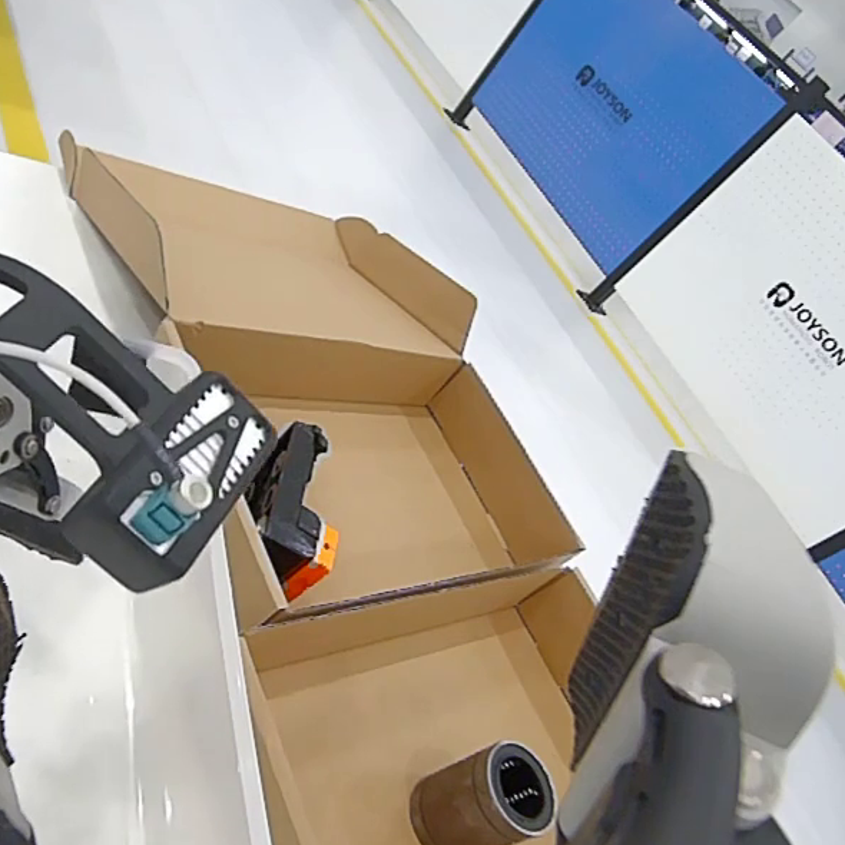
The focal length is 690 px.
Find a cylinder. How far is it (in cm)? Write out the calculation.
Position in the image: (493, 799)
Edge pixels: (413, 824), (551, 778)
Apparent size = sqrt((551 - 413)**2 + (824 - 778)**2) = 145 px
Actual size ~ 8.3 cm
Depth = focal length * actual size / apparent size = 690 * 8.3 / 145 = 39.5 cm
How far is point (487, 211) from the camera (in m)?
2.985
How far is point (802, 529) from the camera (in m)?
2.565
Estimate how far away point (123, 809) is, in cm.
32.3
